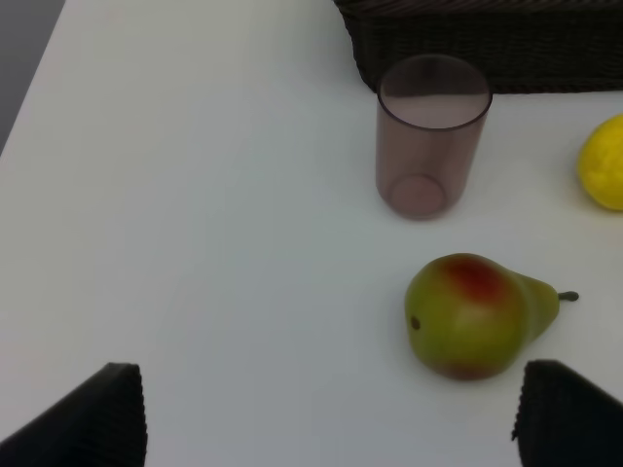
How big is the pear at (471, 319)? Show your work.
True size ~ 6.3 cm
Opposite edges: (406, 294), (530, 342)
Size in pixels = sqrt((530 - 406)**2 + (342 - 294)**2) = 133 px
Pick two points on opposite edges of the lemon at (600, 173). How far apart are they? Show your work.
True size ~ 4.6 cm
Opposite edges: (600, 125), (600, 203)
Size in pixels = 203 - 125 = 78 px
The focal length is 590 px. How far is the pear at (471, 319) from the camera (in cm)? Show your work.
Depth = focal length * true size / size in pixels = 590 * 6.3 / 133 = 27.9 cm
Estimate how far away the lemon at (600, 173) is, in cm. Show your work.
Depth = focal length * true size / size in pixels = 590 * 4.6 / 78 = 34.8 cm
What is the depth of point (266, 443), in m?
0.300
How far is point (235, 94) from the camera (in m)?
0.437
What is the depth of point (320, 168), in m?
0.397
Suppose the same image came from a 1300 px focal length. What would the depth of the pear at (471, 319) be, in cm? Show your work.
Depth = focal length * true size / size in pixels = 1300 * 6.3 / 133 = 61.6 cm
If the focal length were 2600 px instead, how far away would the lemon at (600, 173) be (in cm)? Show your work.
Depth = focal length * true size / size in pixels = 2600 * 4.6 / 78 = 153.3 cm
